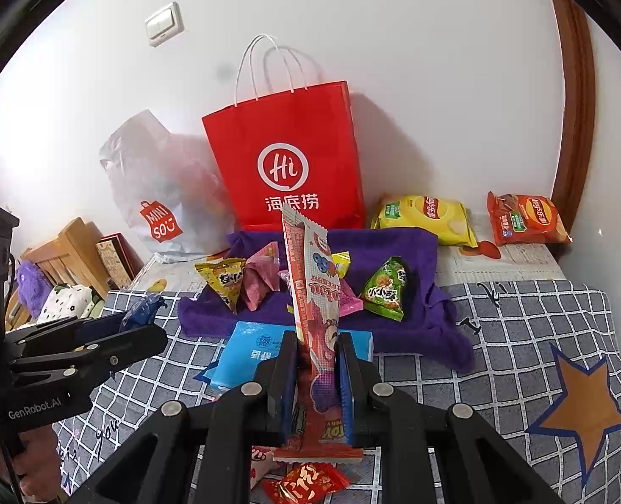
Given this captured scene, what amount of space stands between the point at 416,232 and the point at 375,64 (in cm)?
30.1

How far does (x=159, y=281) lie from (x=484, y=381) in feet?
1.917

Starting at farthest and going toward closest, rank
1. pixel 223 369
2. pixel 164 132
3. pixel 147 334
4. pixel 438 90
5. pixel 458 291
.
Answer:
pixel 164 132
pixel 438 90
pixel 458 291
pixel 223 369
pixel 147 334

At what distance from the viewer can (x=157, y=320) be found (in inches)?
15.22

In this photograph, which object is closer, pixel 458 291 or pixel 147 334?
pixel 147 334

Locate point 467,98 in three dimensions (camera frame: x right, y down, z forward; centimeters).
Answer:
(27.5, -28.3, 34.5)

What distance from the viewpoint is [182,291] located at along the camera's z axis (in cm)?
42.1

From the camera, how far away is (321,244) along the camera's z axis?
0.134m

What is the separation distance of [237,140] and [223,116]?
0.155 ft

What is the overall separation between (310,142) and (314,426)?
0.357 metres

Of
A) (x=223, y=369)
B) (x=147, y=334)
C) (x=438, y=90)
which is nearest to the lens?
(x=147, y=334)

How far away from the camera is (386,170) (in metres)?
0.472

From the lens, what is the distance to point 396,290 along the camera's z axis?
0.997 feet

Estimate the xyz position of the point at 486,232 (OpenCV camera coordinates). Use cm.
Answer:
(33.9, -4.4, 42.2)

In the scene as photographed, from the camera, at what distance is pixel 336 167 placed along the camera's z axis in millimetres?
377

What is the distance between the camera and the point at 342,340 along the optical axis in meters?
0.106

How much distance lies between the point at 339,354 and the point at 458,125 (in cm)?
47.4

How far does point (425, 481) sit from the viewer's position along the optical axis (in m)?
0.036

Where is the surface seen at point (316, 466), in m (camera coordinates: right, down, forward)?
(0.004, 0.192, 0.176)

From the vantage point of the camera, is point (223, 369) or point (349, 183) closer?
point (223, 369)

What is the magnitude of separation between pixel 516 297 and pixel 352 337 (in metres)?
0.258

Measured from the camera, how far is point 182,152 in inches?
16.66

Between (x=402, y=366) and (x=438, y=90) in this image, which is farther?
(x=438, y=90)
